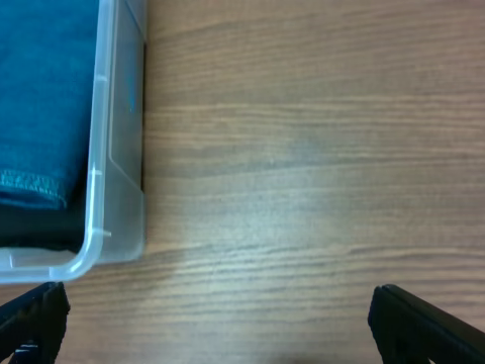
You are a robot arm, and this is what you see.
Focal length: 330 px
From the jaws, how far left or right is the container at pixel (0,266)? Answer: Left by 161mm.
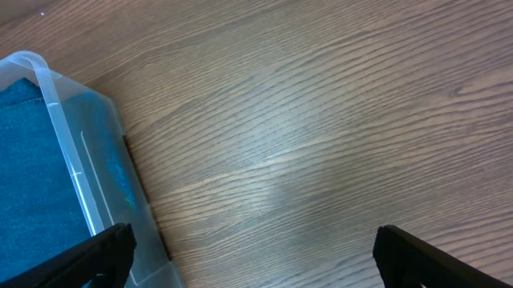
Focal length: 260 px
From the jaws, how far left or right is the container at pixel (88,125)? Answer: Left by 209mm.
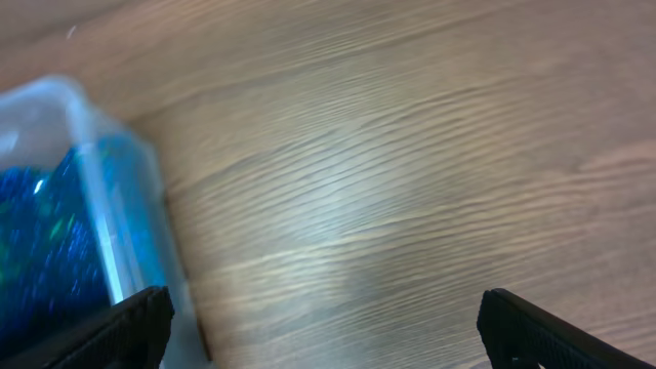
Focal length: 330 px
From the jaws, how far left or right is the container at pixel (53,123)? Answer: Left by 264mm.
